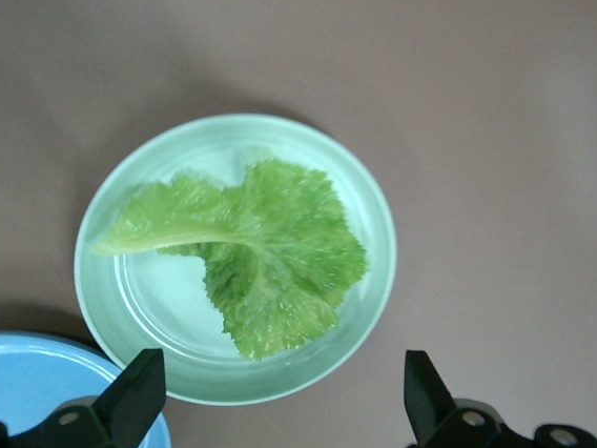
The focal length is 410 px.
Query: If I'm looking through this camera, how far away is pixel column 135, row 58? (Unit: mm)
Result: ~231 millimetres
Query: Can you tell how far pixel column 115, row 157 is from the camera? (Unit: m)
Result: ~0.246 metres
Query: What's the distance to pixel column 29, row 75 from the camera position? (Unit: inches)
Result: ~8.8 inches
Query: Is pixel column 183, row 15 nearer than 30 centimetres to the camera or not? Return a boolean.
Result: True
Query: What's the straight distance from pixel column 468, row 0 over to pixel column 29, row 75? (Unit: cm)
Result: ~26.7 centimetres
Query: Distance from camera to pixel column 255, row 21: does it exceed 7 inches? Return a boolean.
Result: True
